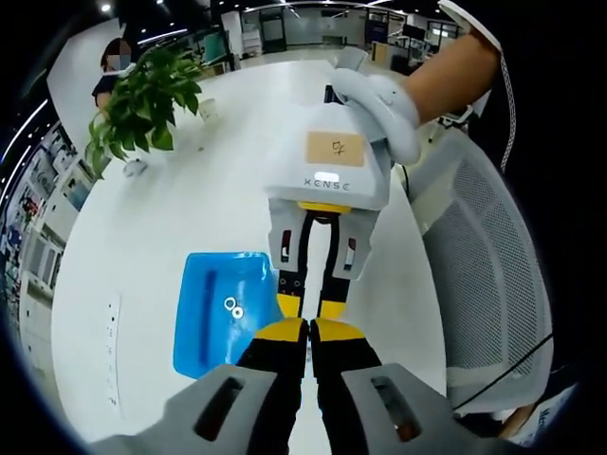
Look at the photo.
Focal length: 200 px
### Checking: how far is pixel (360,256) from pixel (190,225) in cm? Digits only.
32.4

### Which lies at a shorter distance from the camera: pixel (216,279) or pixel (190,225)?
pixel (216,279)

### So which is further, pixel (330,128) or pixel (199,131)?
pixel (199,131)

